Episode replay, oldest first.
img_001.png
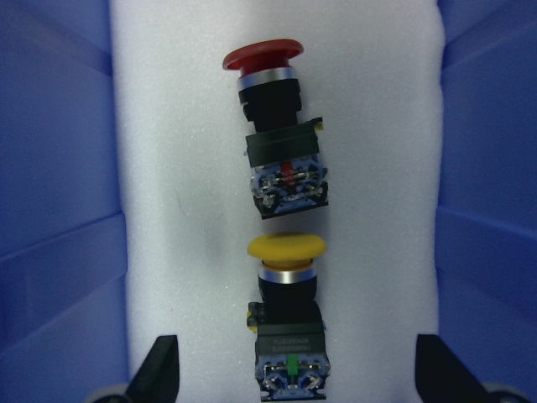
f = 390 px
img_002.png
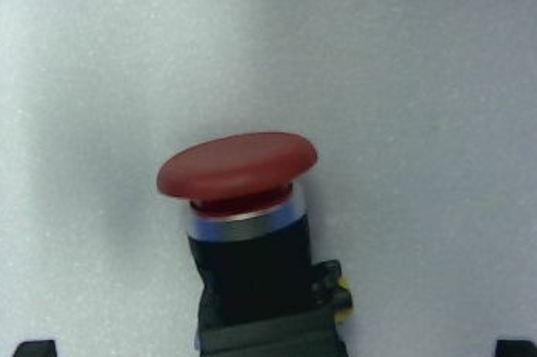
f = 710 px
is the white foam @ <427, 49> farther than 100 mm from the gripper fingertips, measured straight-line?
no
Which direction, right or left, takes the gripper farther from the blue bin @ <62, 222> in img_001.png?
right
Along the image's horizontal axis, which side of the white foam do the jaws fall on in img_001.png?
left
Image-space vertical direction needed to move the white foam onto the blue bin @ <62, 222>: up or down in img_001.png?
down
